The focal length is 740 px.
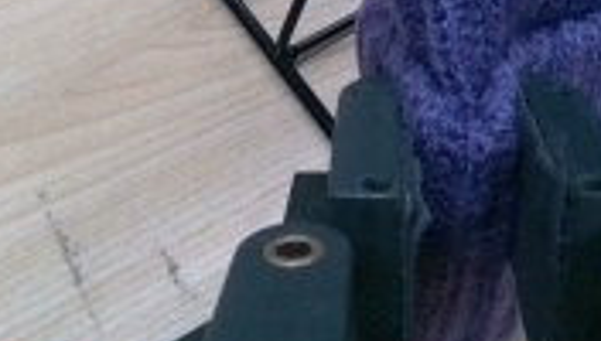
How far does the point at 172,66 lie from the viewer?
22.0cm

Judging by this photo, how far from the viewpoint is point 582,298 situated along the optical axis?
7.3 cm

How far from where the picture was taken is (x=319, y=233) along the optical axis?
0.231ft

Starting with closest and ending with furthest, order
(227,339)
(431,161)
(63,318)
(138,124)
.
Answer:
(227,339), (431,161), (63,318), (138,124)

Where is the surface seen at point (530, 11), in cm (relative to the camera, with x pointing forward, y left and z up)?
(8.6, -2.8, 1.9)

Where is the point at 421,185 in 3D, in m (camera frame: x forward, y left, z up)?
(0.087, -0.014, -0.002)

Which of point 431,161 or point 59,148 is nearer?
point 431,161

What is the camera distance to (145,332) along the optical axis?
18.8cm

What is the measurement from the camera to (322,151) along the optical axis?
203mm

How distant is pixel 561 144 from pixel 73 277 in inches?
5.85

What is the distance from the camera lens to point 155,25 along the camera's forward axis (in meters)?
0.226

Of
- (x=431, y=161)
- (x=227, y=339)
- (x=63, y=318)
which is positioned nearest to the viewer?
(x=227, y=339)

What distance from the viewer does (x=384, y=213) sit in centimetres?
7.2

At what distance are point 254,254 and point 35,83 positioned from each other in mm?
170

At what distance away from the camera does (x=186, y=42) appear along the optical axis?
22.3 centimetres

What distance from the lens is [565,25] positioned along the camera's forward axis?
9.0 centimetres

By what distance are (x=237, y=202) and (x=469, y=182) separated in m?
0.120

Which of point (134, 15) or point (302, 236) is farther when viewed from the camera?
point (134, 15)

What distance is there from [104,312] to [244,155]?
0.171 feet

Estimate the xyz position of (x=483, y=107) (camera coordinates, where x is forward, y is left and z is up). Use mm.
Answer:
(84, -21, 7)

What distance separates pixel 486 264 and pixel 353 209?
0.099ft

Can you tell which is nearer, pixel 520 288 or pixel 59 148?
pixel 520 288

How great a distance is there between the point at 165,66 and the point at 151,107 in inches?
0.55
